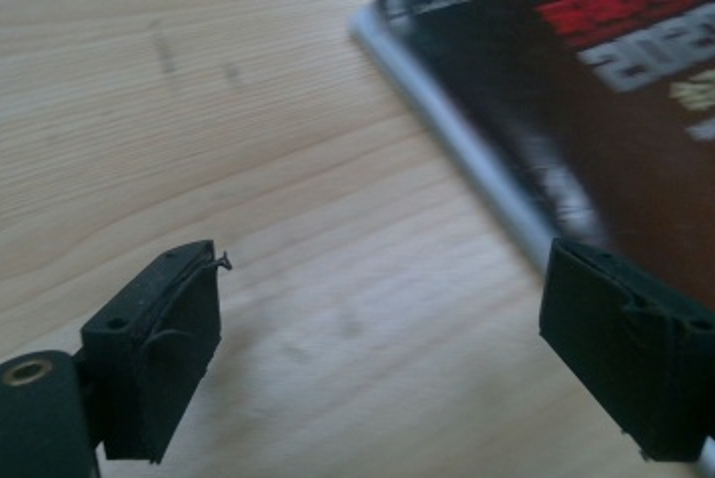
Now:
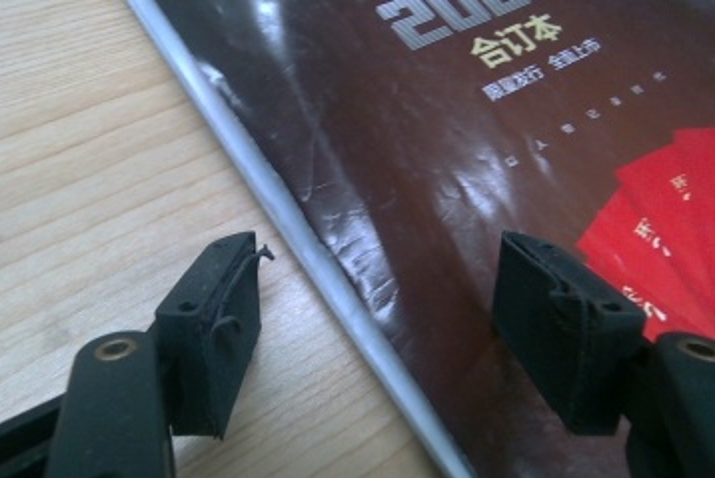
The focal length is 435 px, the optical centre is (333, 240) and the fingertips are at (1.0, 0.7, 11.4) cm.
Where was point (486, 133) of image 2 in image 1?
[695, 170]
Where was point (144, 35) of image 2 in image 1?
[381, 72]
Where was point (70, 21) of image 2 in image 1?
[318, 58]
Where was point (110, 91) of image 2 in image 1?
[362, 119]
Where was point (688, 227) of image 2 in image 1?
out of view
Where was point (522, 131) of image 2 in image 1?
out of view
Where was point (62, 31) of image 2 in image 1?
[314, 67]
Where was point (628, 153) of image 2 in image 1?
out of view
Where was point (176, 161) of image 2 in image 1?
[425, 182]
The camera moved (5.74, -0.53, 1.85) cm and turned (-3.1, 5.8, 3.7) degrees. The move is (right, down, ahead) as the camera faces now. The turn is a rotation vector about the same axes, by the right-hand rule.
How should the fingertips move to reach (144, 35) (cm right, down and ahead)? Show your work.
In image 1: (381, 72)
Lens distortion: small
With the camera's turn undone = (381, 72) rotated by (3.1, -5.8, -3.7) degrees = (325, 44)
Shift in x = 325 − 144 = 181 px
Pixels from centre = 325 − 333 = -8 px
Depth = (focal length × move right − pixels from centre × move ahead) ÷ shift = (435 × 5.74 − (-8) × 1.85) ÷ 181 = (2496.9 − (-14.8)) ÷ 181 = 2511.7 ÷ 181 = 13.9 cm
Right of the camera = (x − centre x) × depth ÷ focal length = (144 − 333) × 13.9 ÷ 435 = -6.0 cm
Down from the camera = (y − centre y) × depth ÷ focal length = (35 − 240) × 13.9 ÷ 435 = -6.6 cm
Offset = (right, down, depth) − fingertips = (-6.0, -6.6, 13.9) − (1.0, 0.7, 11.4) = (-7.0, -7.3, 2.5) cm
Is that point where the fingertips would close? no
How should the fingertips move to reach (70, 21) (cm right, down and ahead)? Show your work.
In image 1: (318, 58)
Lens distortion: small
With the camera's turn undone = (318, 58) rotated by (3.1, -5.8, -3.7) degrees = (260, 30)
Shift in x = 260 − 70 = 190 px
Pixels from centre = 260 − 333 = -73 px
Depth = (focal length × move right − pixels from centre × move ahead) ÷ shift = (435 × 5.74 − (-73) × 1.85) ÷ 190 = (2496.9 − (-135.05)) ÷ 190 = 2631.95 ÷ 190 = 13.9 cm
Right of the camera = (x − centre x) × depth ÷ focal length = (70 − 333) × 13.9 ÷ 435 = -8.4 cm
Down from the camera = (y − centre y) × depth ÷ focal length = (21 − 240) × 13.9 ÷ 435 = -7.0 cm
Offset = (right, down, depth) − fingertips = (-8.4, -7.0, 13.9) − (1.0, 0.7, 11.4) = (-9.4, -7.7, 2.5) cm
Is that point where the fingertips would close? no
